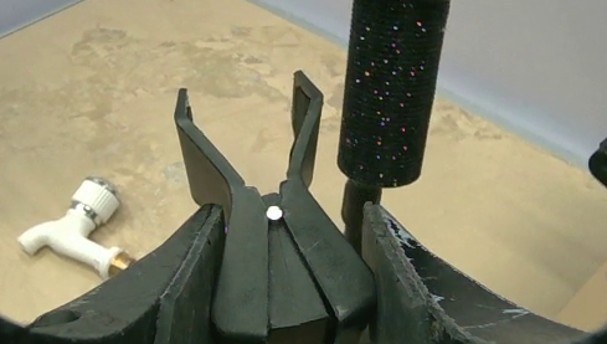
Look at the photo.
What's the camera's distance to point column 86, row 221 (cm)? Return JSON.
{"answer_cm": 46.8}

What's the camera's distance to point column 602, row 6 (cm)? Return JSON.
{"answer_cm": 47.5}

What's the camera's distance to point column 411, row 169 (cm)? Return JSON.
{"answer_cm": 23.6}

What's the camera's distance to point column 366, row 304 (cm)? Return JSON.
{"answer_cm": 11.6}

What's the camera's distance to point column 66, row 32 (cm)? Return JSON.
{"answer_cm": 69.3}

